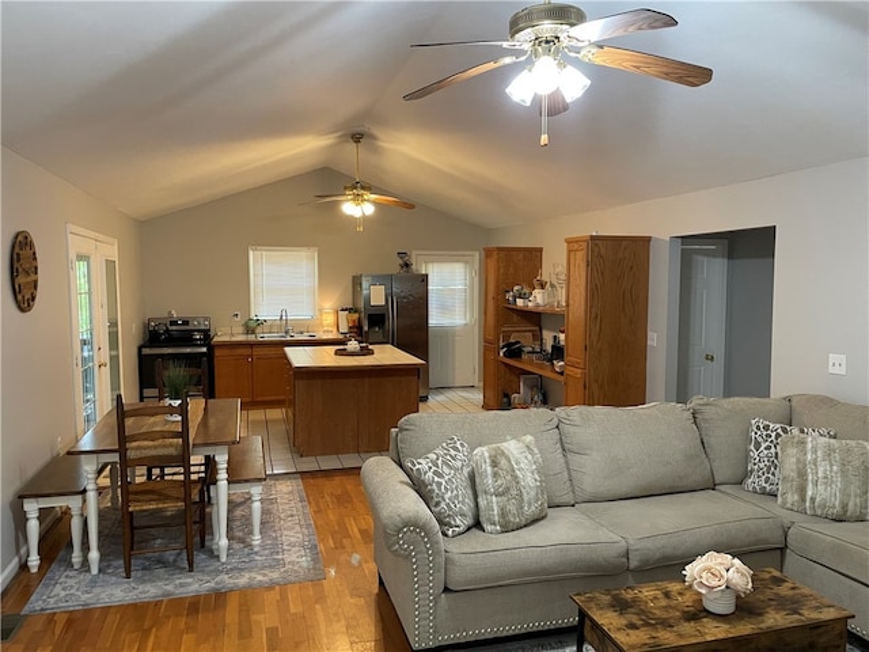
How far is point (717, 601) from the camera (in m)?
2.256
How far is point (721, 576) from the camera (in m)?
2.227
